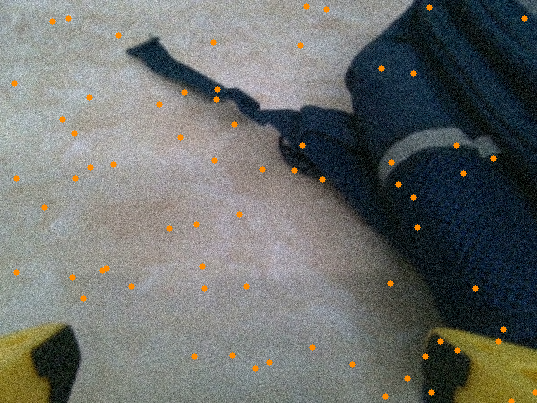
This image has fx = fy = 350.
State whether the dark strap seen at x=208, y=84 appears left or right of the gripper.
Left for the dark strap seen at x=208, y=84.
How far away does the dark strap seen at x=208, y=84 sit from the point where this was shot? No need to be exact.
25cm, roughly.
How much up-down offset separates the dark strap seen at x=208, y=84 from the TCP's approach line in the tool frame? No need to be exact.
Should be 5cm up.
